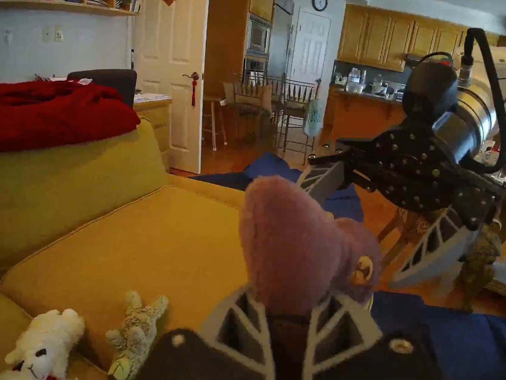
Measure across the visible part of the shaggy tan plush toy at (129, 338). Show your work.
Real size ≈ 11.4 cm
Edges: (110, 379), (145, 305)
Size in the image = sqrt((145 - 110)^2 + (379 - 305)^2) = 82 px
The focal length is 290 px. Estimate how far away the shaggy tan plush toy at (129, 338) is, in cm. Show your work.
Depth = focal length * real size / size in the image = 290 * 11.4 / 82 = 40.3 cm
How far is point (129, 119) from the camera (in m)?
0.831
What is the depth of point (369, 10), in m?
4.487
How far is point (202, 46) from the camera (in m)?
2.349
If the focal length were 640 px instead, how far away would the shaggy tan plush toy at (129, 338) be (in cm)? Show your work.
Depth = focal length * real size / size in the image = 640 * 11.4 / 82 = 89.0 cm
